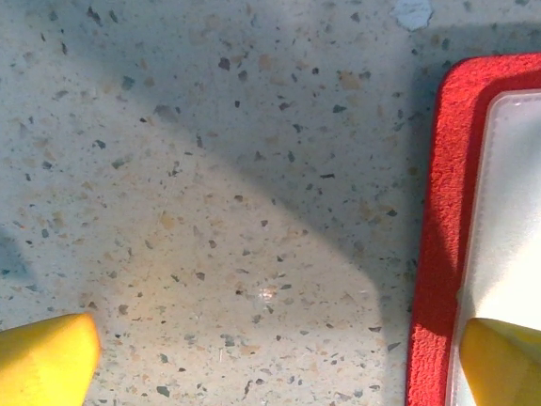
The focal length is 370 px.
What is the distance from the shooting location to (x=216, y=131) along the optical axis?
8.2 cm

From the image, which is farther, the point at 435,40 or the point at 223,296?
the point at 223,296

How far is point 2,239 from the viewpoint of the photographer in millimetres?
93

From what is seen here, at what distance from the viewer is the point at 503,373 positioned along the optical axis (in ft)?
0.26

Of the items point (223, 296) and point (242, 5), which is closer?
point (242, 5)

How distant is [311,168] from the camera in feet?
0.28

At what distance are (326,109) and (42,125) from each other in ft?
0.21

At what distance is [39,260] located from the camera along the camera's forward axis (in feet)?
0.31

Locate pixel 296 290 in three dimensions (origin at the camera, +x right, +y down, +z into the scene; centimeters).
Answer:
(0.7, 2.3, 9.4)

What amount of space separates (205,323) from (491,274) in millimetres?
74

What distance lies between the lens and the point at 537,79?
74 mm

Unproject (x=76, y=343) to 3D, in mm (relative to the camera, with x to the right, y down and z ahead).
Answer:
(-45, 33, 85)

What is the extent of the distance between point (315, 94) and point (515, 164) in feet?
0.15

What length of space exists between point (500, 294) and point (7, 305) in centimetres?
13.0

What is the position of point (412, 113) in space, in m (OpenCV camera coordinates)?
(0.031, -0.020, 0.079)

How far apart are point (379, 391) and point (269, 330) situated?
0.04 metres

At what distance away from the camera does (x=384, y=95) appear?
0.257ft

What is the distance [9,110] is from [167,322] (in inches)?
2.53

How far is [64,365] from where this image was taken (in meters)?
0.08

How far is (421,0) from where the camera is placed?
0.07 metres
